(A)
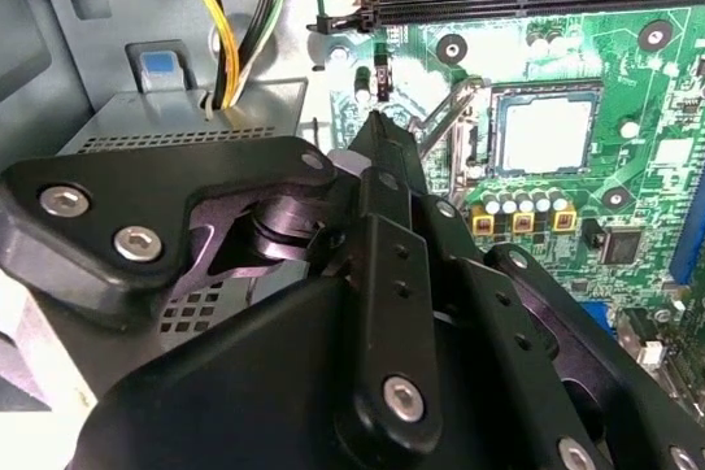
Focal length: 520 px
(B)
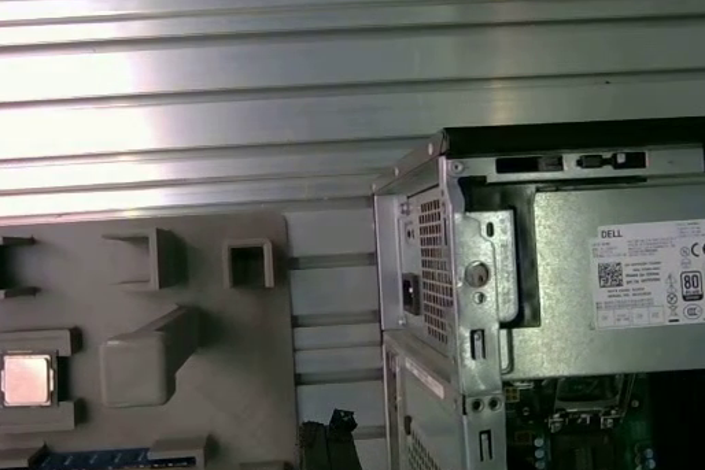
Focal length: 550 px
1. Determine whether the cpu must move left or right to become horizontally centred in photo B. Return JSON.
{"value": "right"}
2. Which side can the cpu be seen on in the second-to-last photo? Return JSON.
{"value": "right"}
